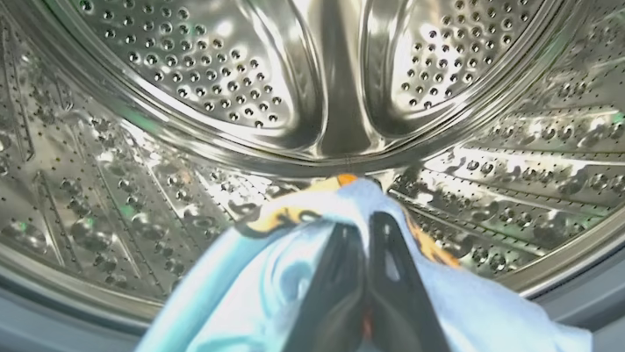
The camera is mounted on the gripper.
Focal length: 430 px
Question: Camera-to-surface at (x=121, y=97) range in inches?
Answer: 15.7

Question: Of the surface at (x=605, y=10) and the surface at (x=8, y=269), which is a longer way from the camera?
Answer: surface at (x=605, y=10)

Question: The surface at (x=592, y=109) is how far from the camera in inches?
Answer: 12.3

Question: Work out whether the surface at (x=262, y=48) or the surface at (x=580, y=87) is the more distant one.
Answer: surface at (x=262, y=48)

